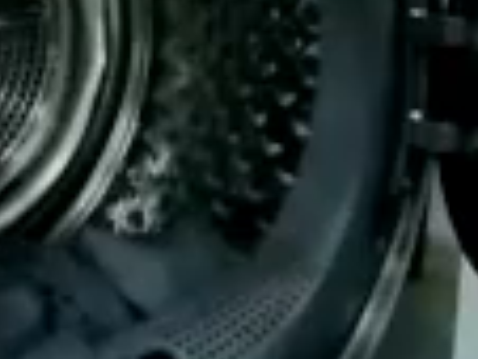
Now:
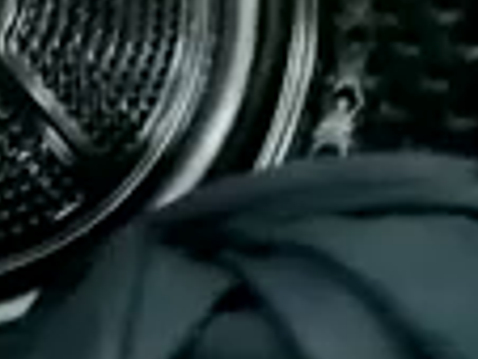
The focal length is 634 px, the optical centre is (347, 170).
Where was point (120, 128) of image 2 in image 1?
out of view
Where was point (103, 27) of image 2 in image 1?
out of view
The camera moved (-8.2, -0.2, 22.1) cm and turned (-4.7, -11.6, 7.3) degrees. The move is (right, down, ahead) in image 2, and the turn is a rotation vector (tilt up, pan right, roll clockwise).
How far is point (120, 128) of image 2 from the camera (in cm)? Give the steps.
Match in image 1: out of view, so can't triangulate
Depth by eye ≈ 48.9 cm
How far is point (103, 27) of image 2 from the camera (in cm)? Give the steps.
Match in image 1: out of view, so can't triangulate
Depth by eye ≈ 46.8 cm
